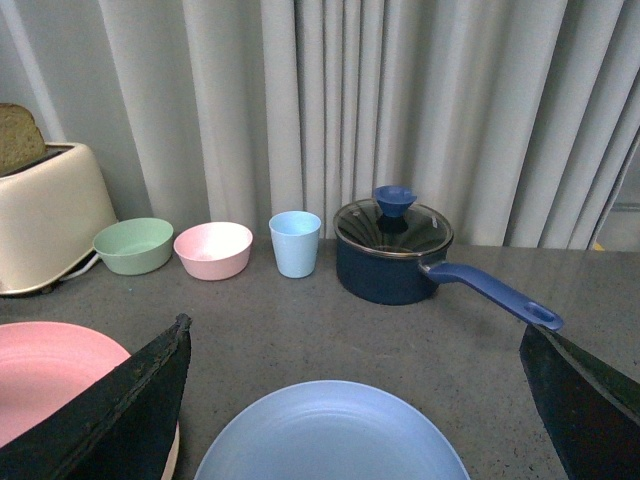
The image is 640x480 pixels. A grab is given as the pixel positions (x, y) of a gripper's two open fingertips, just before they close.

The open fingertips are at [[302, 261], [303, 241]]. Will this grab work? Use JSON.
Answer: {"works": true}

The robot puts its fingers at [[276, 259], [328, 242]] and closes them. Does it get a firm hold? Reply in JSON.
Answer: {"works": false, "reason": "blocked"}

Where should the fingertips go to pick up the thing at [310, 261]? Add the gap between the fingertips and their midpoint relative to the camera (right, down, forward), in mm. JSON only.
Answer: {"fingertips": [[268, 253], [324, 249]], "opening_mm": 81, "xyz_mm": [-34, 9, 574]}

